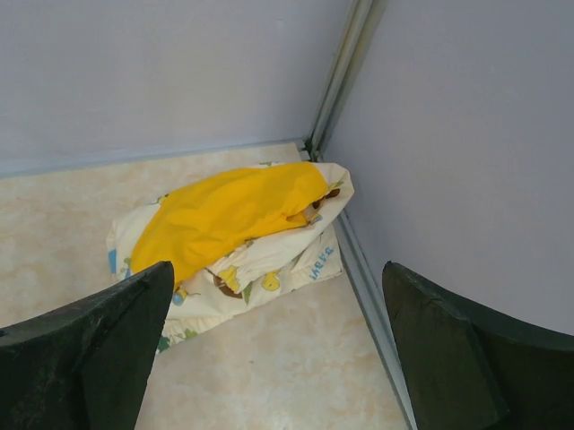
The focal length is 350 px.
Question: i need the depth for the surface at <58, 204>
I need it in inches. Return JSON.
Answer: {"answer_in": 20}

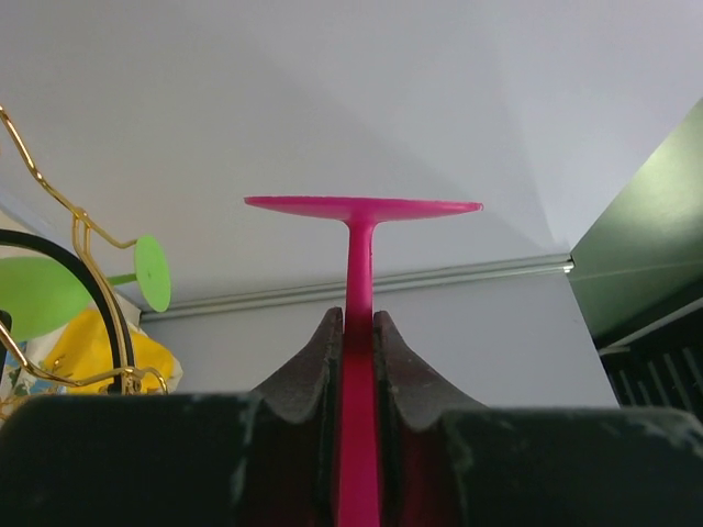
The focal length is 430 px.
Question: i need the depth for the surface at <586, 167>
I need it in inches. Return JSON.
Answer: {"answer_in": 27}

